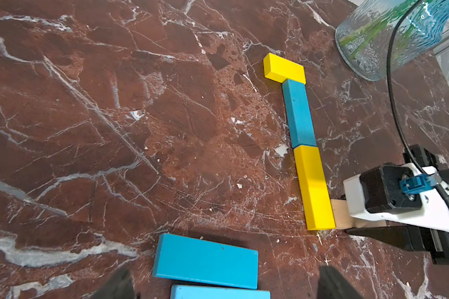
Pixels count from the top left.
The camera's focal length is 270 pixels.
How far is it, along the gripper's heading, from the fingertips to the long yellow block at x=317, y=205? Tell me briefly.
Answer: 6.6 inches along the approach axis.
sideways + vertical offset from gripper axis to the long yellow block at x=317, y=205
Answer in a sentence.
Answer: It's 4.1 inches right and 4.5 inches down in the gripper's frame.
